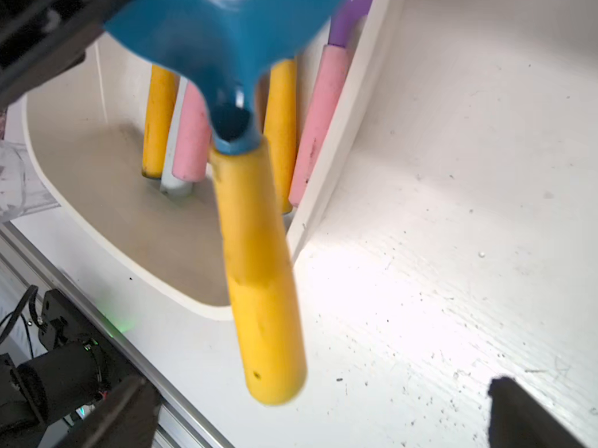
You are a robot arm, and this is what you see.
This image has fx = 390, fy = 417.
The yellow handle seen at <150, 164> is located 27.1 cm from the end effector's fingertips.
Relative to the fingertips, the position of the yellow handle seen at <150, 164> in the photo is higher.
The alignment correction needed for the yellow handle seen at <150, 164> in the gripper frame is 13.7 cm to the left and 4.7 cm down.
